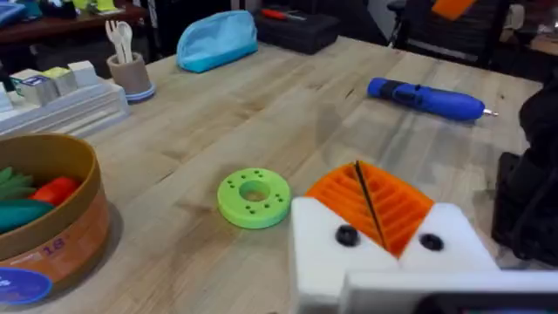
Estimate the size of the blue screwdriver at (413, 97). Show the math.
Actual span: about 24.9 cm
Edge pixels: (368, 88), (497, 114)
Span in the image = sqrt((497 - 368)^2 + (114 - 88)^2) = 132 px
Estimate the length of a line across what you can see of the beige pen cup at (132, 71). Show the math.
Actual span: about 5.6 cm
Edge pixels: (113, 78), (145, 67)
Span in the image = sqrt((145 - 113)^2 + (78 - 67)^2) = 34 px
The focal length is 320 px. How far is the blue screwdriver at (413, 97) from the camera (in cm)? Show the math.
Depth = focal length * actual span / span in the image = 320 * 24.9 / 132 = 60.4 cm
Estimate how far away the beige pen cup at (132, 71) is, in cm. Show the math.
Depth = focal length * actual span / span in the image = 320 * 5.6 / 34 = 52.7 cm
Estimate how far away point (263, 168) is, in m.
0.445
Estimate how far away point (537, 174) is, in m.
0.367
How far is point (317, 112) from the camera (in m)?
0.578
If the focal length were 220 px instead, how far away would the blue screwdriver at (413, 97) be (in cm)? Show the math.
Depth = focal length * actual span / span in the image = 220 * 24.9 / 132 = 41.5 cm
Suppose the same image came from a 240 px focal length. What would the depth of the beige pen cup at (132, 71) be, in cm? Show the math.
Depth = focal length * actual span / span in the image = 240 * 5.6 / 34 = 39.5 cm
